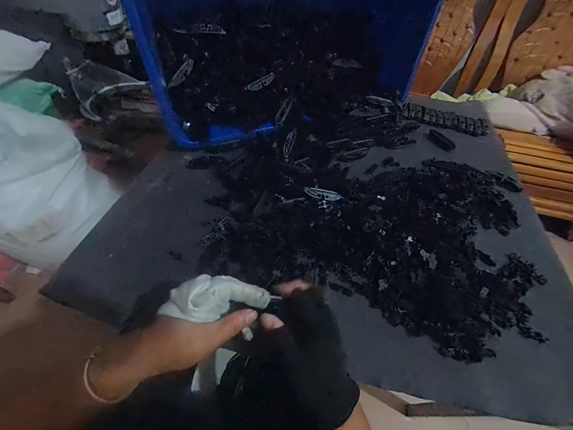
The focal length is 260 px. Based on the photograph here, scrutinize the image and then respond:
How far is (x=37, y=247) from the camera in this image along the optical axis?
760 millimetres

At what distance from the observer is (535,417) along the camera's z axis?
31.7cm

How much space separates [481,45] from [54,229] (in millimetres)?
1889

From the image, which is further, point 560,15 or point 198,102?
point 560,15

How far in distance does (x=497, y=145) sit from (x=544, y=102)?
35.24 inches

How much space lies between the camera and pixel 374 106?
0.646 meters

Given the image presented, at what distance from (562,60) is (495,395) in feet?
5.227

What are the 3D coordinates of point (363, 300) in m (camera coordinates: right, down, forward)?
(0.115, 0.128, 0.383)

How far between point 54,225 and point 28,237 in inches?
2.56

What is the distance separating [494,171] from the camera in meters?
0.563

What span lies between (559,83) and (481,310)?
1.407 meters

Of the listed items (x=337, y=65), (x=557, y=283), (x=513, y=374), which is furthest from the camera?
(x=337, y=65)

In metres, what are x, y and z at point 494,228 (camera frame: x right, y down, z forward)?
(0.392, 0.026, 0.483)

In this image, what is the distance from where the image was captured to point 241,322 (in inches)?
10.63

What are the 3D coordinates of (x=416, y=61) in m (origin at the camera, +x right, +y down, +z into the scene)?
(0.312, -0.370, 0.617)

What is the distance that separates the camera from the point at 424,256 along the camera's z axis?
1.276ft

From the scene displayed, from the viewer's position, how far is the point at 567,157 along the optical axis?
3.332 feet

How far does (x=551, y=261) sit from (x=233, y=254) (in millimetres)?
551

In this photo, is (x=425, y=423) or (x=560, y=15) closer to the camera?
(x=425, y=423)

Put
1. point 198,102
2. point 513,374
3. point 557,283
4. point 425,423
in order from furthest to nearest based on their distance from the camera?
1. point 425,423
2. point 198,102
3. point 557,283
4. point 513,374

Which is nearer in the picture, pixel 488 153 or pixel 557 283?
pixel 557 283

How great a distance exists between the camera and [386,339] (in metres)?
0.357

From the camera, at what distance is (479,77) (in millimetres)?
1276
